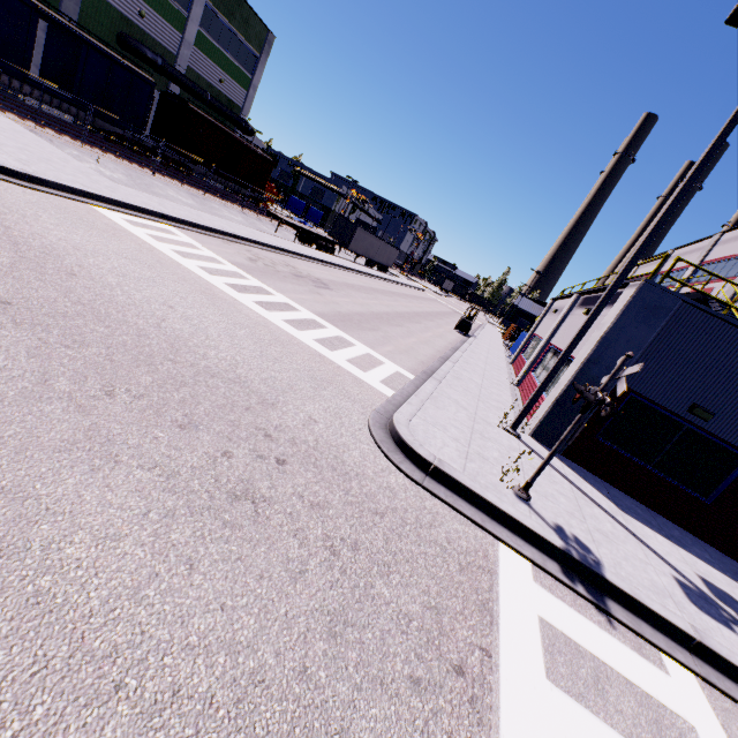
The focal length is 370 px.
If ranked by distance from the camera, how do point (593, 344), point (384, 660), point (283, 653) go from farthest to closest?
point (593, 344)
point (384, 660)
point (283, 653)

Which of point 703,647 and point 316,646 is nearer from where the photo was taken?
point 316,646

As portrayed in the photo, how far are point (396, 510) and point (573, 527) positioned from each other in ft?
12.2

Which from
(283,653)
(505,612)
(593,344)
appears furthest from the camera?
(593,344)

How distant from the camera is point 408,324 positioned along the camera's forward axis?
20219 millimetres

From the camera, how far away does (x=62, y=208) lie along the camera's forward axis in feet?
30.9

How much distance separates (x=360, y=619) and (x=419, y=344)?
13848 millimetres

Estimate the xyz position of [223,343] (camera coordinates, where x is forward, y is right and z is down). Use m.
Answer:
(6.93, -2.74, -0.49)

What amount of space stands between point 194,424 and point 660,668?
6594mm

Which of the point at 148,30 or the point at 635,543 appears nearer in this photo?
the point at 635,543

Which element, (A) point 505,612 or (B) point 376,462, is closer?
(A) point 505,612

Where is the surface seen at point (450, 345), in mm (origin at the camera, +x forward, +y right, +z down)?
(20828, 4589, -1334)

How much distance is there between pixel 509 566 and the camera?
16.5ft

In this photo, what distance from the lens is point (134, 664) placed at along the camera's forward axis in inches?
89.7

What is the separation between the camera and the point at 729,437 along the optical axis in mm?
9211

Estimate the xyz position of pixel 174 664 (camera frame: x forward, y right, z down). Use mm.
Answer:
(2375, -1251, 1904)

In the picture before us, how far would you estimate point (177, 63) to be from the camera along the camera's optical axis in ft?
96.4

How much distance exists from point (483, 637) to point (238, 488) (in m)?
2.96

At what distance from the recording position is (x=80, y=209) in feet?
32.9

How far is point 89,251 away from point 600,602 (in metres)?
11.0

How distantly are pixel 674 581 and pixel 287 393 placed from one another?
7.56 meters

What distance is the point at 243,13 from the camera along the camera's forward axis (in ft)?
105

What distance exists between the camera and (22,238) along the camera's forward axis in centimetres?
678
